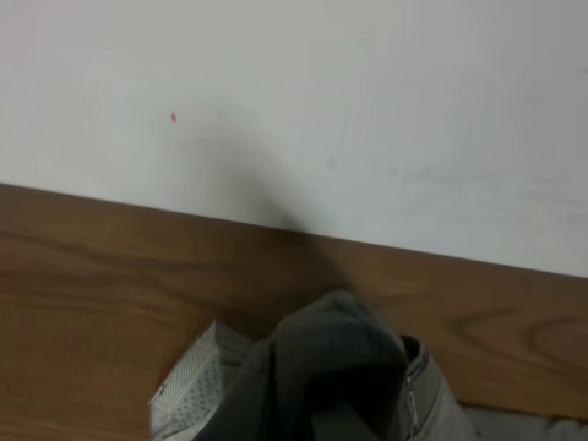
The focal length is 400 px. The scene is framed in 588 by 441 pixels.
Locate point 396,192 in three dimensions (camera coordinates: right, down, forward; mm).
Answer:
(120, -33, 472)

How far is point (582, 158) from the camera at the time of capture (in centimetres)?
40.4

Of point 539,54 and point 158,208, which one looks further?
point 158,208

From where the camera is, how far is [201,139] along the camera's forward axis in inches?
17.41

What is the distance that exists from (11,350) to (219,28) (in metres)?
0.39

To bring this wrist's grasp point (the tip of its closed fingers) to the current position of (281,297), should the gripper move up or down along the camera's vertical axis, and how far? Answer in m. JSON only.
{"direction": "down", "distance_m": 0.061}

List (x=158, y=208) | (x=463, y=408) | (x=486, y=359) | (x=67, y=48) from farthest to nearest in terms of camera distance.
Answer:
(x=158, y=208) → (x=486, y=359) → (x=463, y=408) → (x=67, y=48)

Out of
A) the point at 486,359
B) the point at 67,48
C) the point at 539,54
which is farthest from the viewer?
the point at 486,359

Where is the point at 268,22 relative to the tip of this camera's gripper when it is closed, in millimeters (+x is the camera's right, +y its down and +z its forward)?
(-19, -200, 238)

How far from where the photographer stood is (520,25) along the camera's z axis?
0.31 metres

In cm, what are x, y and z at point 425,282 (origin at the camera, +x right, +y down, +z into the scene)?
(17.4, 8.2, 53.0)

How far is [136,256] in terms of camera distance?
1.648 feet

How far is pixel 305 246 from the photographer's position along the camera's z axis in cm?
54.2

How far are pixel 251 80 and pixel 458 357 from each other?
39.0cm

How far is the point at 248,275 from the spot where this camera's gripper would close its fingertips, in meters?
0.42

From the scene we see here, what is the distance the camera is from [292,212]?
0.52 meters

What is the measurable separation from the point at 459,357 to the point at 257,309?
9.73 inches

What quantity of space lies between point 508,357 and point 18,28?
2.067 ft

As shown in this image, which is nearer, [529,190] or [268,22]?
[268,22]

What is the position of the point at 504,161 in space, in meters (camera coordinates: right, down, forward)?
(0.220, -0.062, 0.418)

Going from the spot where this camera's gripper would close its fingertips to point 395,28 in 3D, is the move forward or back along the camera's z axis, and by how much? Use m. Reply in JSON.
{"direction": "forward", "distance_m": 0.230}

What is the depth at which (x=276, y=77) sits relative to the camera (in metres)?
0.37

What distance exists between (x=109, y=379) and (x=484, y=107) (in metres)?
0.46

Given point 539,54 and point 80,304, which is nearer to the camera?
point 539,54

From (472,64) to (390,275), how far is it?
0.28 meters

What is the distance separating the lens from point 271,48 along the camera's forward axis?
350 mm

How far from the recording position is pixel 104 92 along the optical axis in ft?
1.33
